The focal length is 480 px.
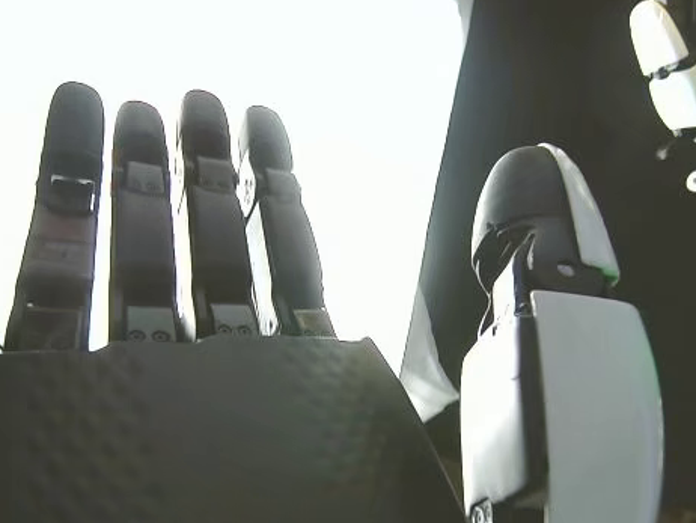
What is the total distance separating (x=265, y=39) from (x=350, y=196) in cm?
20.1

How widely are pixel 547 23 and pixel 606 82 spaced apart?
11.8cm

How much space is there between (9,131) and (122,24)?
0.123 metres

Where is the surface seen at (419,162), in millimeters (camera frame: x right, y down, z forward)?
(93, -130, 653)

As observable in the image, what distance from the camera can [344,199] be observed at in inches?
23.27

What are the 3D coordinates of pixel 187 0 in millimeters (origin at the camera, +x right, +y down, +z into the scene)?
(-136, -221, 413)

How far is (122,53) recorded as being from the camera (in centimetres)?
39.0

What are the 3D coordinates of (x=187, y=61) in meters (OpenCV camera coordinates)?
(-0.140, -0.175, 0.424)

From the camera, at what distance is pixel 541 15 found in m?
0.659

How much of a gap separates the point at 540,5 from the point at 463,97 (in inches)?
5.83

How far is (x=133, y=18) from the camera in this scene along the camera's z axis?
1.276 ft

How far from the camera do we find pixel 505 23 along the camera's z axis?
654mm

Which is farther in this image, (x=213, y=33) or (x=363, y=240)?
(x=363, y=240)

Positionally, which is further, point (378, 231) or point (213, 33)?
point (378, 231)

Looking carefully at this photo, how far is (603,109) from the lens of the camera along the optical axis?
0.701 m

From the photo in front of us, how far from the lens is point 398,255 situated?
2.281 ft

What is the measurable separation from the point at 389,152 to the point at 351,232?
108 millimetres

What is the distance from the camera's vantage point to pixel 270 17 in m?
0.464

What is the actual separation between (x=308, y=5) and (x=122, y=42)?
18.6 centimetres

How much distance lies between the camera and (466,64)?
660 mm
